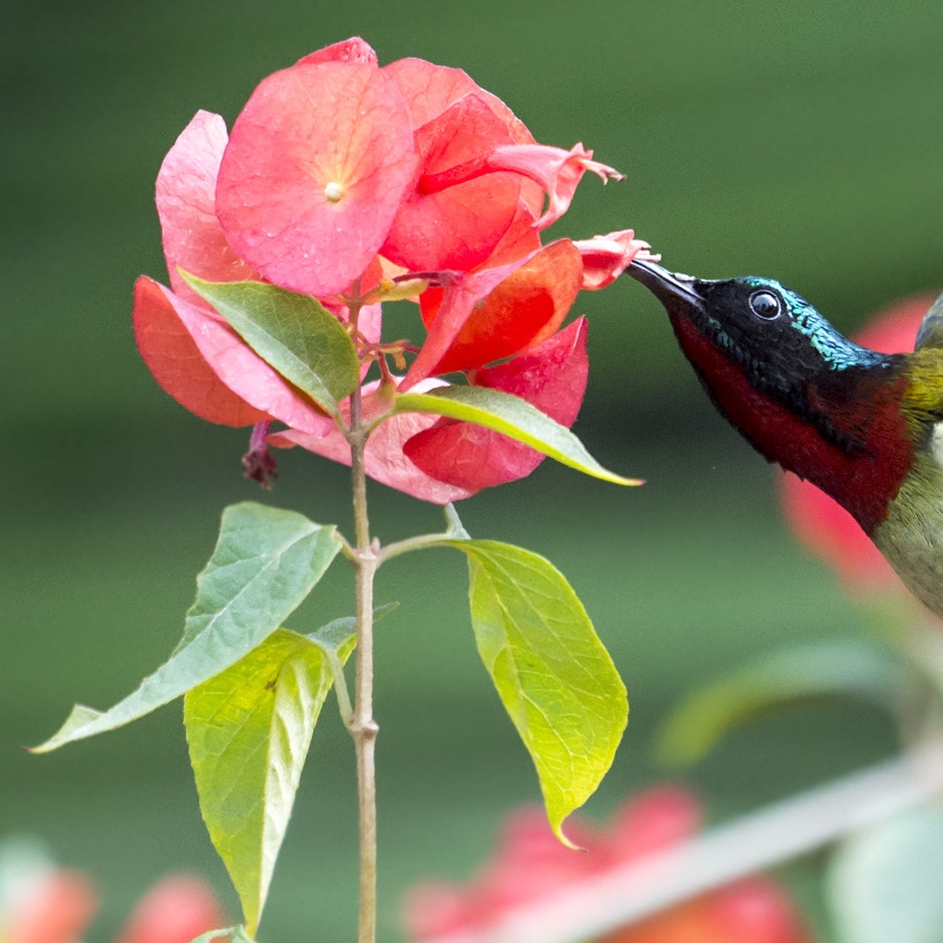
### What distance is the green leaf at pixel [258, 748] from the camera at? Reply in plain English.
The camera is 21.0 cm from the green leaf at pixel [258, 748].

